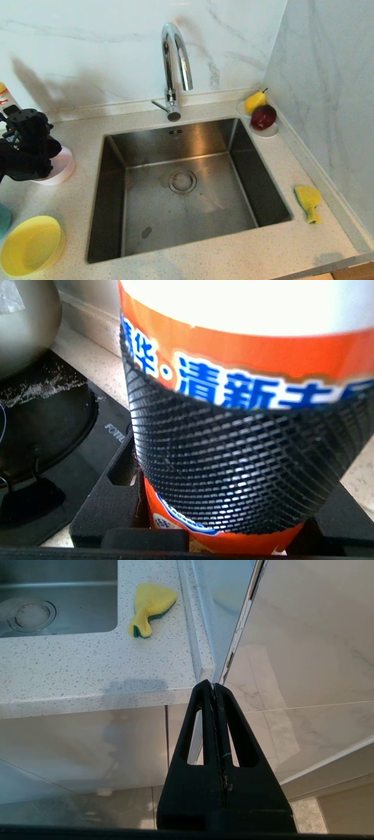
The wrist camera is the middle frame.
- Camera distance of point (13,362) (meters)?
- approximately 0.270 meters
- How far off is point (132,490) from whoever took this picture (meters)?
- approximately 0.088 meters
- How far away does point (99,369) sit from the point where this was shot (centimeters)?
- approximately 28.5 centimeters
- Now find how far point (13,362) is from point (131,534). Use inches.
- approximately 10.9 inches
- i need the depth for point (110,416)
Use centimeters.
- approximately 22.3 centimeters
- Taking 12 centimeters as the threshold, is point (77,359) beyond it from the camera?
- yes
